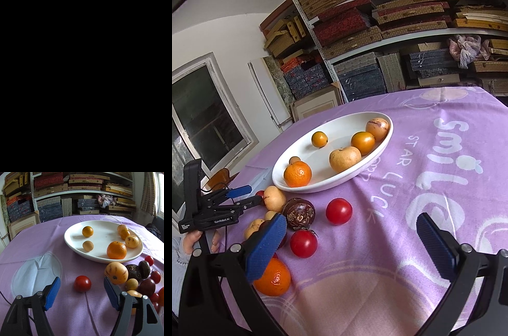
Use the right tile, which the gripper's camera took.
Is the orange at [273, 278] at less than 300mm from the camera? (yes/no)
yes

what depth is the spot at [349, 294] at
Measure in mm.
roughly 113mm

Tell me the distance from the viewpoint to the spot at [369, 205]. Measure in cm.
roughly 19.0cm

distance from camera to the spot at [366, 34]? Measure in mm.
roughly 921mm

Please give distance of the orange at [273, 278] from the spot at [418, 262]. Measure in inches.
roughly 5.6in

